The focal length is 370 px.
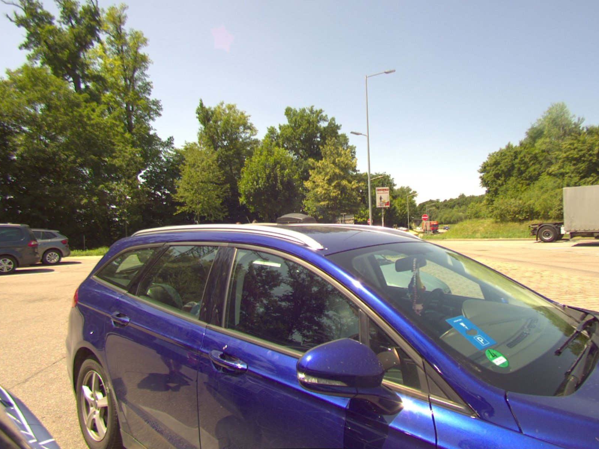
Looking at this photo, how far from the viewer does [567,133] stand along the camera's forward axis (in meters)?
40.6

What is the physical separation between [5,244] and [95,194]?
17.2 metres

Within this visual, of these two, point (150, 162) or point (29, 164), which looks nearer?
point (29, 164)

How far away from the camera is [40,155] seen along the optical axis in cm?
2358

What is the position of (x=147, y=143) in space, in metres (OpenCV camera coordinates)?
(-14.92, -7.74, 37.25)

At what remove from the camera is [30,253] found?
13577mm

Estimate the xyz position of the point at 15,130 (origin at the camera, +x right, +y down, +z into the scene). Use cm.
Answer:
(-2020, -654, 2734)

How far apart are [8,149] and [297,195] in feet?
75.2

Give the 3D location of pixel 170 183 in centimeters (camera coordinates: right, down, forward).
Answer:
(-1305, -408, 3856)

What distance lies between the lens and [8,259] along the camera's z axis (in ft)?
43.0

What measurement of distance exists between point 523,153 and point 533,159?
3.30m

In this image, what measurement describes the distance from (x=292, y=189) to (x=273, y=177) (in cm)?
223

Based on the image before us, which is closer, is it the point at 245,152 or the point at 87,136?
the point at 87,136

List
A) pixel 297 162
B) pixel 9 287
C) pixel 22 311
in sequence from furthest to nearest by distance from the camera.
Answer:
1. pixel 297 162
2. pixel 9 287
3. pixel 22 311

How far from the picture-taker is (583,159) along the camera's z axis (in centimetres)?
3385

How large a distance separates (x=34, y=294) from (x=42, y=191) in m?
19.1

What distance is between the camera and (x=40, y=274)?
522 inches

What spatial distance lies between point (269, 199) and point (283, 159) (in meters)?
4.10

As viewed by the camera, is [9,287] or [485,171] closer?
[9,287]

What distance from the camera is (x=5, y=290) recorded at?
379 inches

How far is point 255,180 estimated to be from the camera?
114 ft

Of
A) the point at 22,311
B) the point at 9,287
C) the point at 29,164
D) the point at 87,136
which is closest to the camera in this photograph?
the point at 22,311

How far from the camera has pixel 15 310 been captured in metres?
7.13
